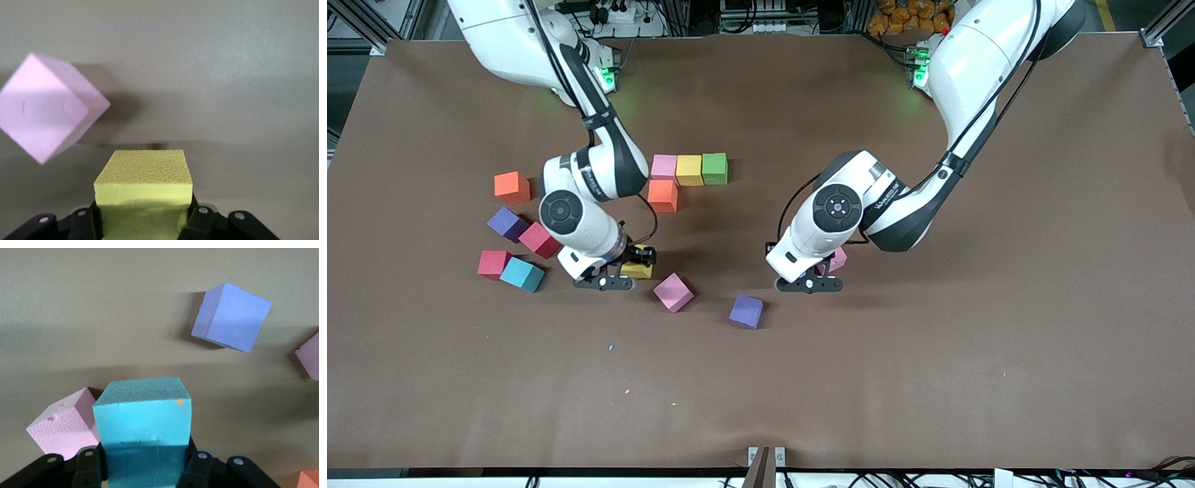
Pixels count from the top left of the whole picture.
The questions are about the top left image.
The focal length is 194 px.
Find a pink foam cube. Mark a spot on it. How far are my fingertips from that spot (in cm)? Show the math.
Where the fingertips would meet: at (148, 191), depth ~ 16.4 cm
Pink foam cube: at (47, 107), depth ~ 14.8 cm
Ahead = object depth - fingertip depth = 14.8 - 16.4 = -1.6 cm
Right of the fingertips ~ -7.7 cm
Down from the fingertips ~ -7.0 cm
Straight-line distance = sqrt(ahead**2 + right**2 + down**2) = sqrt((-1.6)**2 + (-7.7)**2 + (-7.0)**2) = 10.5 cm
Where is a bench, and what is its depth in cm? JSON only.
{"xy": [224, 75], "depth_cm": 19.4}
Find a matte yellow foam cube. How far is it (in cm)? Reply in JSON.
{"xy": [143, 182], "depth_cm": 11.6}
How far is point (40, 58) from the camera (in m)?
0.147
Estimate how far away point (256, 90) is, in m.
0.196
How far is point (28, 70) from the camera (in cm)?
14.4
